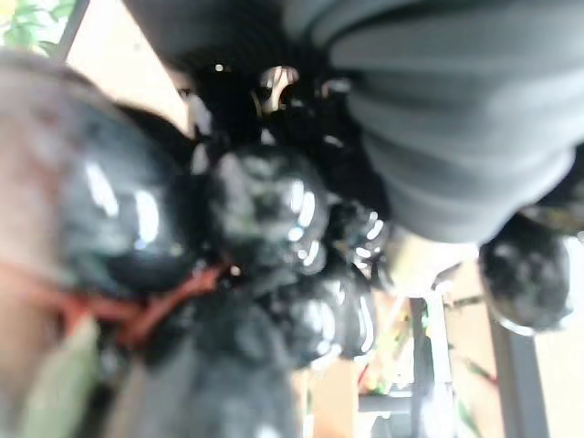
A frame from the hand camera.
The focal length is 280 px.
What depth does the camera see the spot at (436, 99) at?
0.046 m.
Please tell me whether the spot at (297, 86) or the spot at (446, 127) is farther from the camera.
The spot at (297, 86).
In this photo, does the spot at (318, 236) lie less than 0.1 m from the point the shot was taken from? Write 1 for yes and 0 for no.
1
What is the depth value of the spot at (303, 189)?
0.063 m.
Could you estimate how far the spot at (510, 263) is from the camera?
0.095 m.
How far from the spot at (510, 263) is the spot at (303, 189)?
0.078 m.
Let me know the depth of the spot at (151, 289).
0.062 m.
